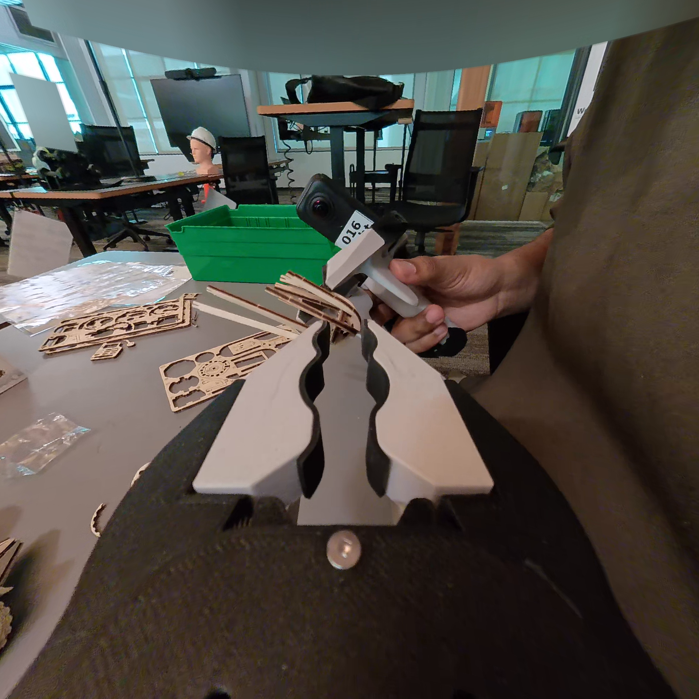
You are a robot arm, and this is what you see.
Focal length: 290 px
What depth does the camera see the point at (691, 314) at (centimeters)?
10.8 cm
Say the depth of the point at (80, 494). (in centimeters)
21.9 cm
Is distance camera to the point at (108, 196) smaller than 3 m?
yes
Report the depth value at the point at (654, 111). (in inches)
5.3 in
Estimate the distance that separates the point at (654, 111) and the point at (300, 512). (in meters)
0.291 m
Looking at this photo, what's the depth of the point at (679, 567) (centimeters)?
10.2 cm
